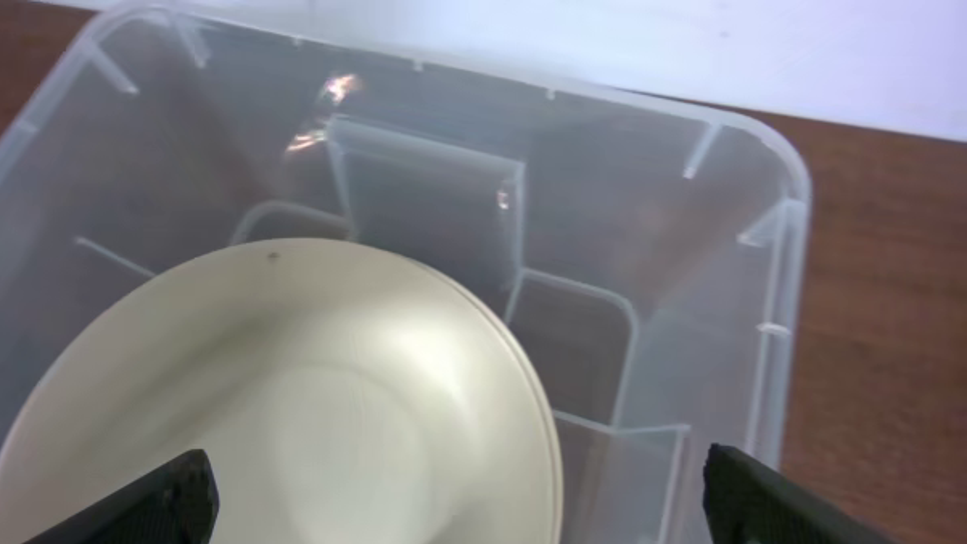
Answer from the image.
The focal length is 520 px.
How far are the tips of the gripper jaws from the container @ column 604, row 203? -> ~16.7 cm
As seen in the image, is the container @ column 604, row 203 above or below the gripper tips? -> above
